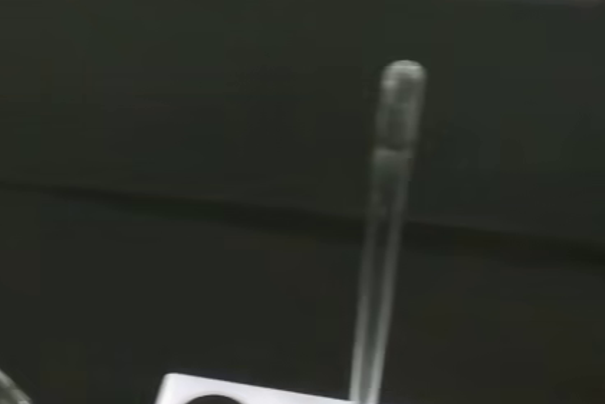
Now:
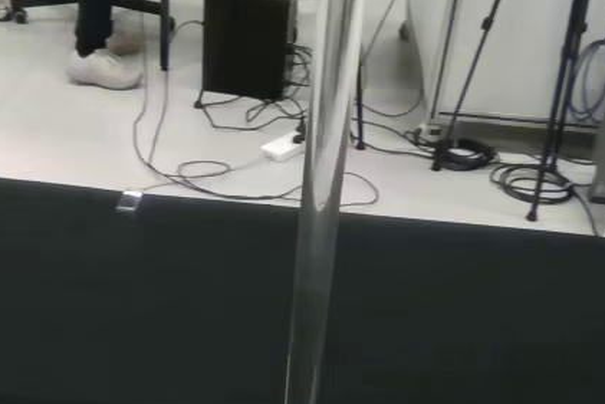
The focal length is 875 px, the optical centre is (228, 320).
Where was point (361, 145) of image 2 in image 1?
out of view
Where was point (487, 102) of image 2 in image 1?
out of view
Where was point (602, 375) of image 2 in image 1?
out of view
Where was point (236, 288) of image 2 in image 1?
[279, 66]
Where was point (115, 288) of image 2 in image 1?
[142, 66]
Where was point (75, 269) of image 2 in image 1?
[97, 45]
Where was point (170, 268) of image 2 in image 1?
[205, 44]
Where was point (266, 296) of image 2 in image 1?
[314, 76]
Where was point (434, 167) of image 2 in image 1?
out of view
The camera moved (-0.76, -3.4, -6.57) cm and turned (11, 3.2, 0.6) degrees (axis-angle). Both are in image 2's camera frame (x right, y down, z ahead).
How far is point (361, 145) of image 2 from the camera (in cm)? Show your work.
Match in image 1: out of view, so can't triangulate
Estimated depth ≈ 285.4 cm
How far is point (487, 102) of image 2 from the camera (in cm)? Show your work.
Match in image 1: out of view, so can't triangulate
Estimated depth ≈ 275.4 cm
